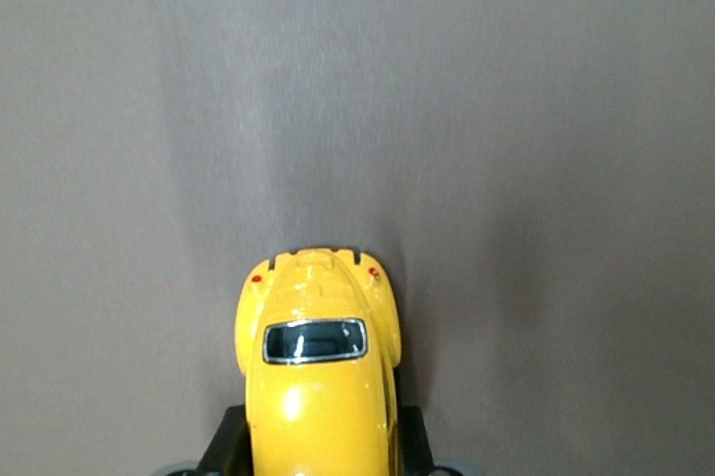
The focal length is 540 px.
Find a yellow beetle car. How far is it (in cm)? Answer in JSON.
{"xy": [316, 320], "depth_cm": 13.1}
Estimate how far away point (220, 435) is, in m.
0.140
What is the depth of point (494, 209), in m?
0.157
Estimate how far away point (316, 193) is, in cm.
16.1
